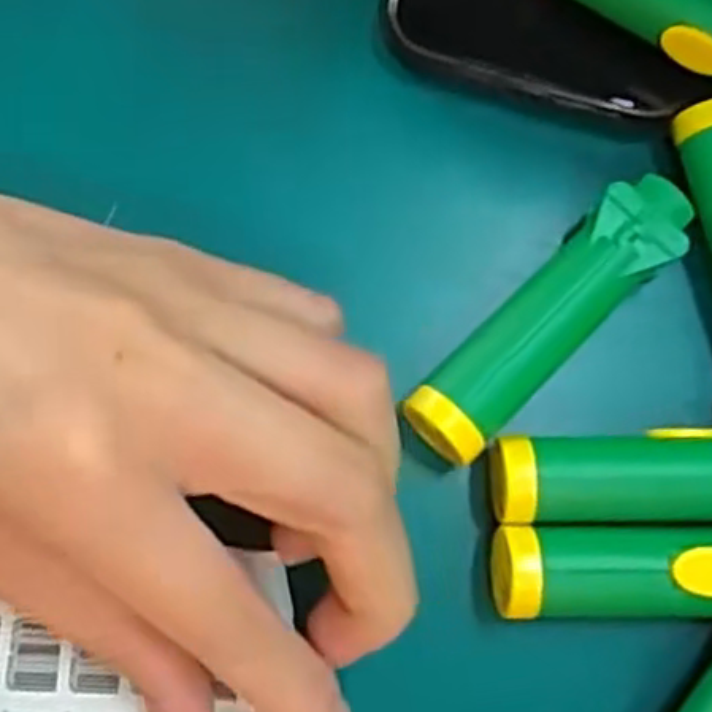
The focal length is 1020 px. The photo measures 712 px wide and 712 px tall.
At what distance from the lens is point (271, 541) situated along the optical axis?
218 millimetres

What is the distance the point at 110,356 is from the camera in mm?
177

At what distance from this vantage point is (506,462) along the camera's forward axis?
8.99 inches

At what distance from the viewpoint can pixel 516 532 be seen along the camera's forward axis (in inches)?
8.93

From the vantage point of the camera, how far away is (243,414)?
0.183m

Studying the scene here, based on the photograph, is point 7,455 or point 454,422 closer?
point 7,455

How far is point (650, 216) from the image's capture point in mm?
238

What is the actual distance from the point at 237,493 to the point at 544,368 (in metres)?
0.087

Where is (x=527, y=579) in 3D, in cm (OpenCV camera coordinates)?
(3.6, 4.7, 22.3)

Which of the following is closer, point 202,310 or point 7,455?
point 7,455

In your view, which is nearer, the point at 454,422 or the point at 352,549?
the point at 352,549

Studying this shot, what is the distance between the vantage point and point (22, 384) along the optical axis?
17.5 cm

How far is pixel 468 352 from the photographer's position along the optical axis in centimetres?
23.7

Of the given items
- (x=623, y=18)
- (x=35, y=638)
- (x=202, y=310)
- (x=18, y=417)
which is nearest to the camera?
(x=18, y=417)

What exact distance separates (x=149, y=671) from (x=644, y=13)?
0.186 metres

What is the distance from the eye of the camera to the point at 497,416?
0.785ft

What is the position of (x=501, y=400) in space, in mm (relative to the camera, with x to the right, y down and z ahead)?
(33, 10, 239)

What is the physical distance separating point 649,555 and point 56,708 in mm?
130

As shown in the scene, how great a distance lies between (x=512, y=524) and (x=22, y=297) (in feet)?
0.374

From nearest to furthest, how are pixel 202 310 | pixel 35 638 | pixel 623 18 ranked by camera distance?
1. pixel 202 310
2. pixel 35 638
3. pixel 623 18

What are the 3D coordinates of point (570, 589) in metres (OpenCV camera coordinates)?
(0.045, 0.049, 0.225)
